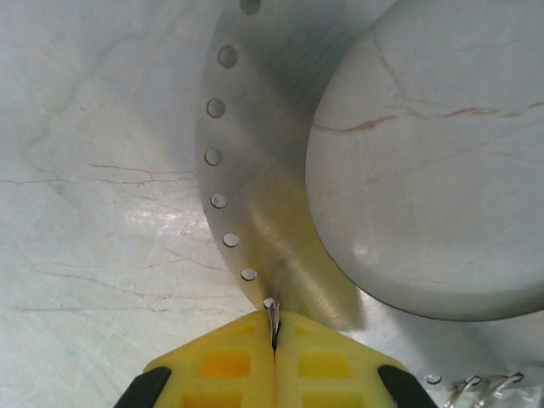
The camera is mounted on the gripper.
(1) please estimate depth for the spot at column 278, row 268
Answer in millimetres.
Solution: Looks like 101 millimetres.
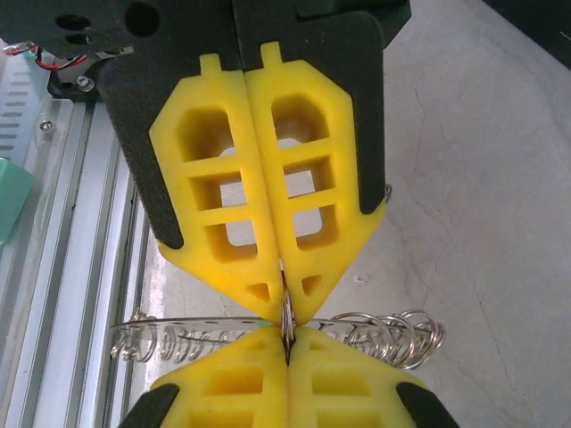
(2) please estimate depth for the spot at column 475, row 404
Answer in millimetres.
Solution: Looks like 240 millimetres.
